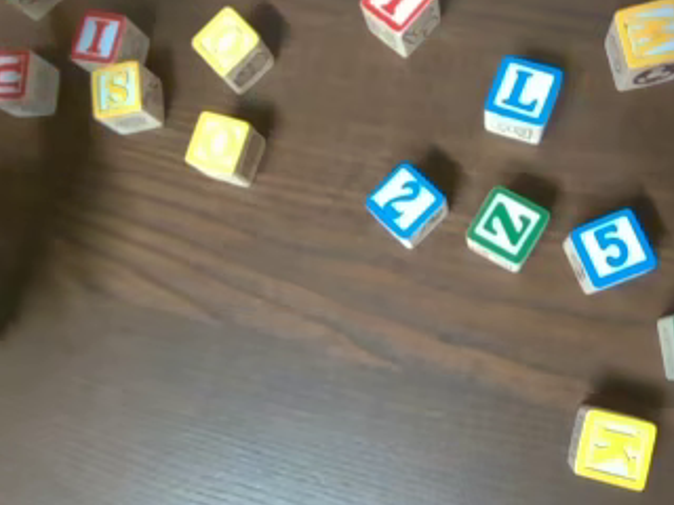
What's the camera depth reading for the spot at (119, 388)? In cm, please. Format: JSON
Answer: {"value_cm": 39.2}
What's the camera depth reading for the spot at (177, 22)? In cm, please. Format: JSON
Answer: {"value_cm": 41.9}
What's the camera depth reading for the spot at (215, 76)? In cm, please. Format: JSON
Answer: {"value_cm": 40.8}
What's the camera depth reading for the spot at (533, 182)? In cm, please. Format: JSON
Answer: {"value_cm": 36.0}
What's the camera depth reading for the spot at (173, 24)? In cm, please. Format: JSON
Answer: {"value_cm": 41.9}
What's the camera depth reading for the spot at (76, 78)? In cm, please. Format: JSON
Answer: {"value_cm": 42.8}
What's the range from the camera to the spot at (582, 470)? In cm, please. Format: JSON
Answer: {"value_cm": 30.6}
